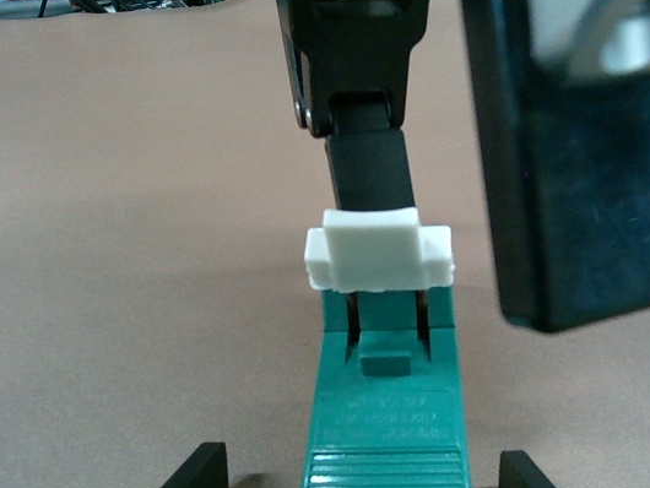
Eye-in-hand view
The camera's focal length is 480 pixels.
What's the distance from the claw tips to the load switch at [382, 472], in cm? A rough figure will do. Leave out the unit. 5
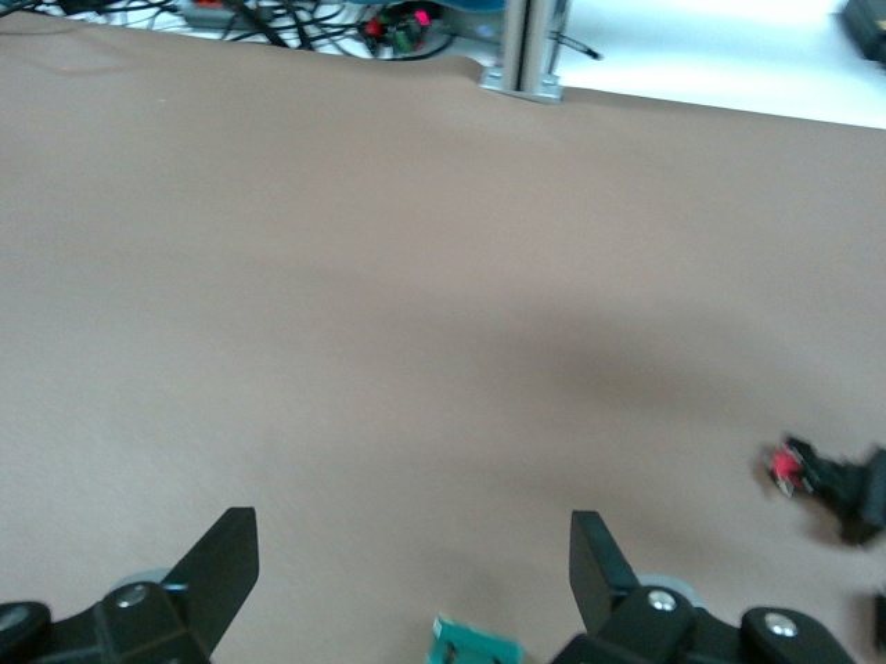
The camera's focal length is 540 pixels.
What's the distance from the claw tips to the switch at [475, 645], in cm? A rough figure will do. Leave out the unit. 12
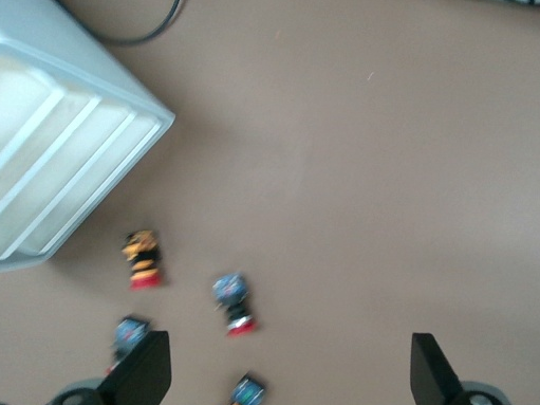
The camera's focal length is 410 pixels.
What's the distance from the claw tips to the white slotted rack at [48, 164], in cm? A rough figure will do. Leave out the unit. 41
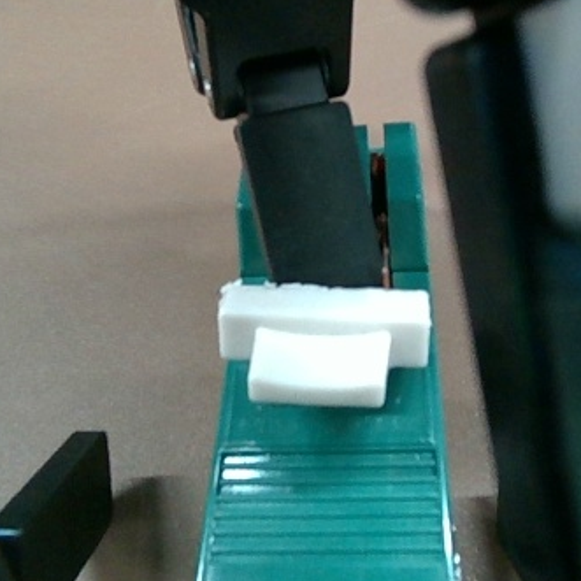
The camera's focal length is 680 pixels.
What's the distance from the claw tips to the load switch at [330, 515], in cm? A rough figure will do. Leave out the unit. 5
